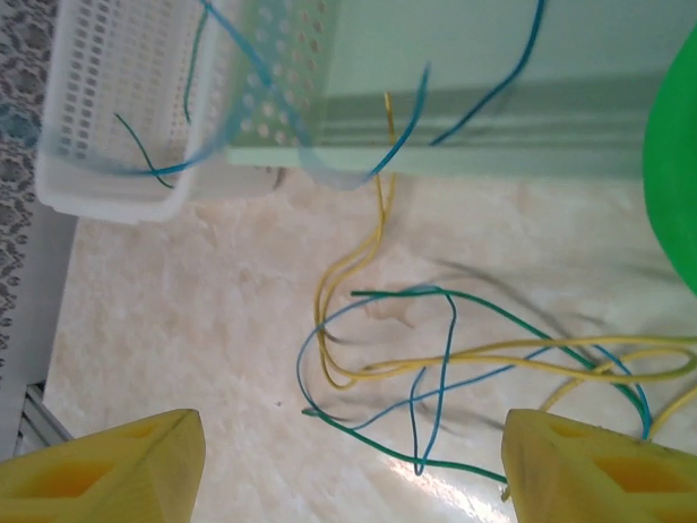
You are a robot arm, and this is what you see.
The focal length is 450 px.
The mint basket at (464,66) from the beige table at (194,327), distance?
0.320 meters
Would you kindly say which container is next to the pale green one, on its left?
A white plastic basket is next to the pale green container.
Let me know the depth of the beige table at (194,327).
0.420 meters
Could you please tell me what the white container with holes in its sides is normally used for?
Holding or storing small items
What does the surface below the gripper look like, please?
Beige with a marbled pattern
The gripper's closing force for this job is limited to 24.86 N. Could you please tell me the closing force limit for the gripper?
24.86 N
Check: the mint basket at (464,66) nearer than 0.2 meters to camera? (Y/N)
N
